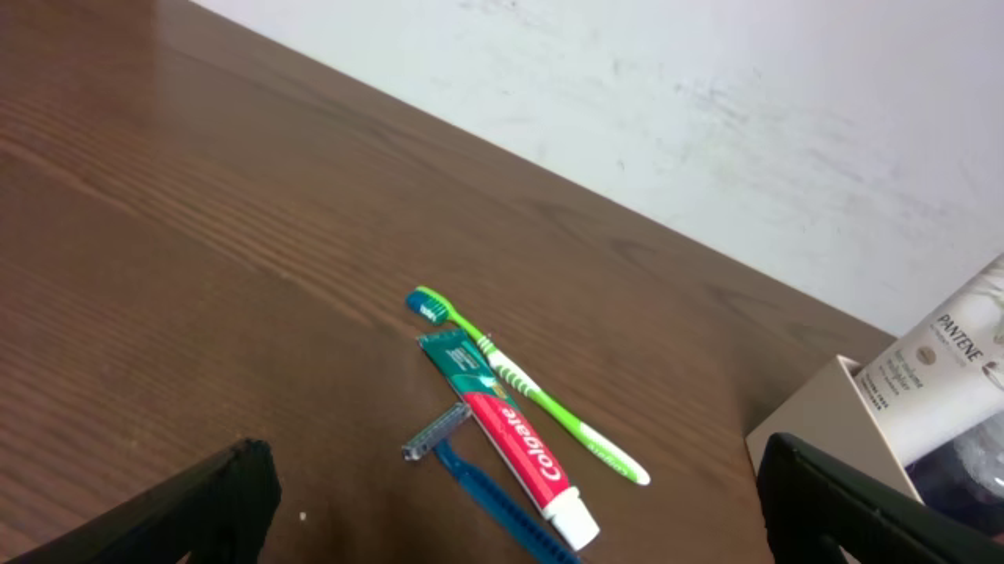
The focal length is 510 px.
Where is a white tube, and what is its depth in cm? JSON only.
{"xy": [932, 381], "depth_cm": 25.5}
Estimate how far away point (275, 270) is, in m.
0.318
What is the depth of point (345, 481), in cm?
23.4
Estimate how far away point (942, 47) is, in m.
0.451
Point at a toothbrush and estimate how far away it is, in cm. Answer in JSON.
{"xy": [427, 303], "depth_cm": 33.2}
